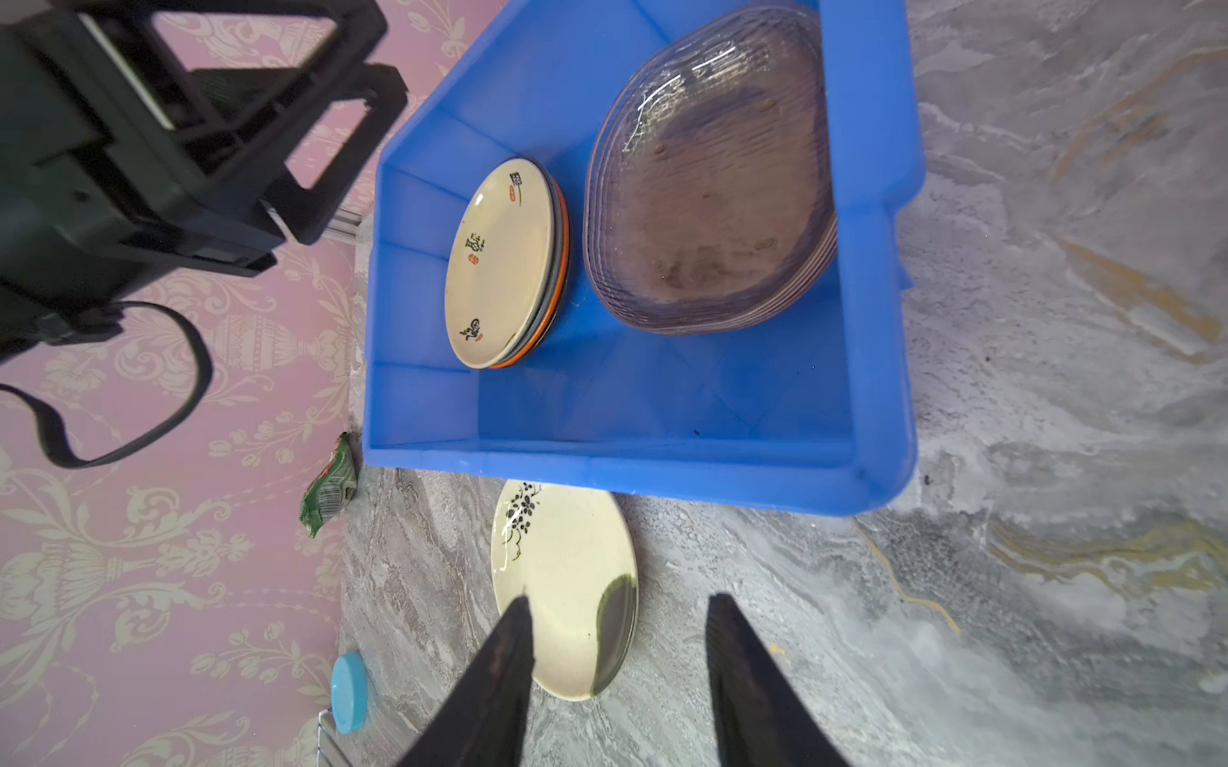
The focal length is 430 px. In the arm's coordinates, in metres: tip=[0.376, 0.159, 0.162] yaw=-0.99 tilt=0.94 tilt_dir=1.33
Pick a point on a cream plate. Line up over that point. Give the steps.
Cream plate: at (505, 235)
Where the gripper would land: (826, 528)
Gap right in the picture ≈ -0.220 m
Gap up in the picture ≈ 0.197 m
Picture right, in the arm's axes = (cos(yaw), sin(yaw)) = (cos(-0.99), sin(-0.99)) = (0.549, -0.836)
Picture up, in the arm's axes = (-sin(yaw), cos(yaw)) = (0.836, 0.549)
Move = gap right × picture right + gap up × picture up = -0.220 × (0.549, -0.836) + 0.197 × (0.836, 0.549) = (0.044, 0.292) m
New position = tip + move = (0.376, 0.159) + (0.044, 0.292) = (0.420, 0.451) m
Length of the move = √(0.044² + 0.292²) = 0.295 m
Lined up before the move (within 0.02 m)? 0.295 ≥ 0.02, so no
